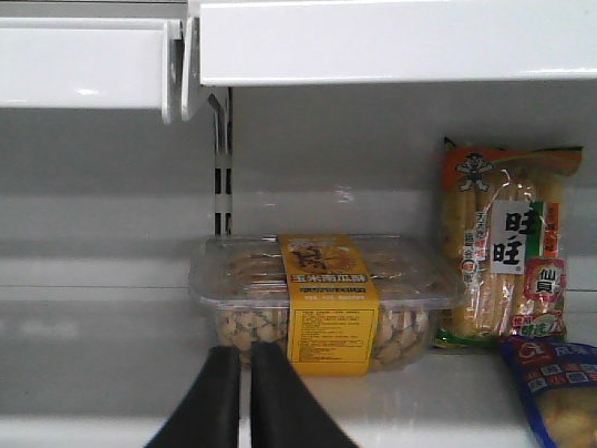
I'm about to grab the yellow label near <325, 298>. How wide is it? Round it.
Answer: About 3 inches.
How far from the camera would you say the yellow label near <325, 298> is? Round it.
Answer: About 18 inches.
